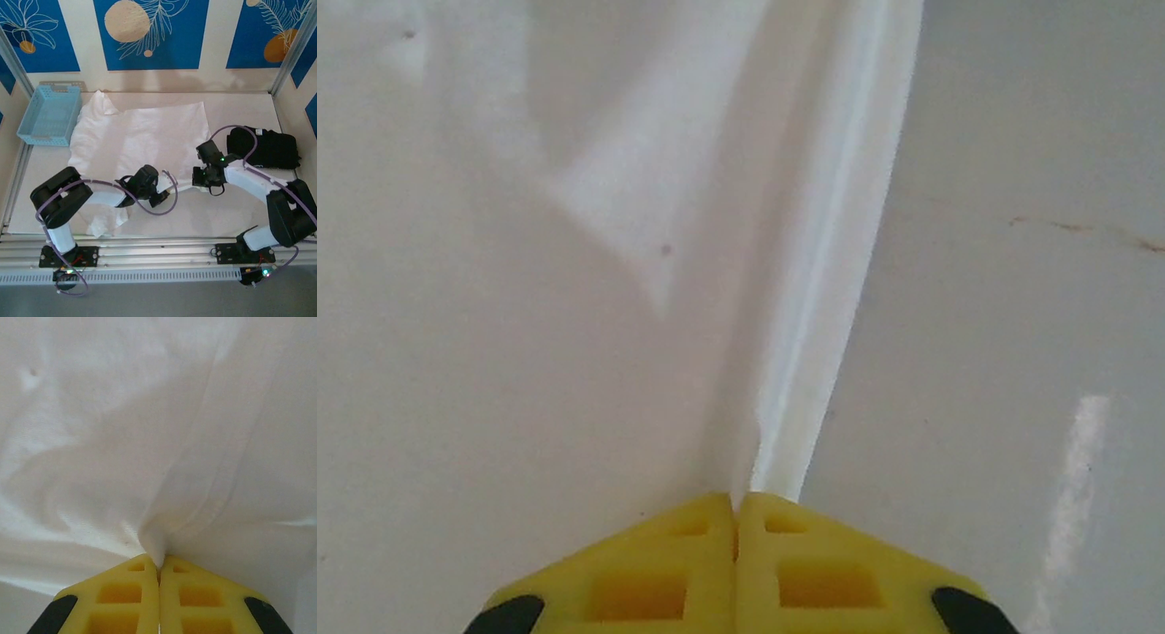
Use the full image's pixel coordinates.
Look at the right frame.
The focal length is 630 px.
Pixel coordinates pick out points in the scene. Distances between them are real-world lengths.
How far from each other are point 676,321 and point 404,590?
57 mm

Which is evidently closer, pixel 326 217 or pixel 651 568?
pixel 651 568

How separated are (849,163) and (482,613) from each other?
0.299 feet

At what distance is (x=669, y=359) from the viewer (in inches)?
3.99

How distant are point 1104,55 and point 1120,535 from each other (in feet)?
0.300

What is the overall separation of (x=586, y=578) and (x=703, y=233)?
60 millimetres

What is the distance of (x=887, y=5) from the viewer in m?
0.125

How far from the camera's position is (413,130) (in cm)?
11.7

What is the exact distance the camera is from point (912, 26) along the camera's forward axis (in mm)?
125

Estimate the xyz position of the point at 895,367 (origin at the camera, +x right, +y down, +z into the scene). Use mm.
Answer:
(25, 8, 105)

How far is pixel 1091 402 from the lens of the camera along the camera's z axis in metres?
0.103

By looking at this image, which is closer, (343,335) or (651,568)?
(651,568)

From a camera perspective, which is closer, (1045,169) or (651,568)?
(651,568)

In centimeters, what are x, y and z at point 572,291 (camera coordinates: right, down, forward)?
(-2.9, -0.4, 10.5)

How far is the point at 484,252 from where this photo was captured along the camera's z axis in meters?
0.109

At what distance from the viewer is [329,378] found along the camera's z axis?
0.334ft

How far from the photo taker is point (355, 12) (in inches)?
4.96
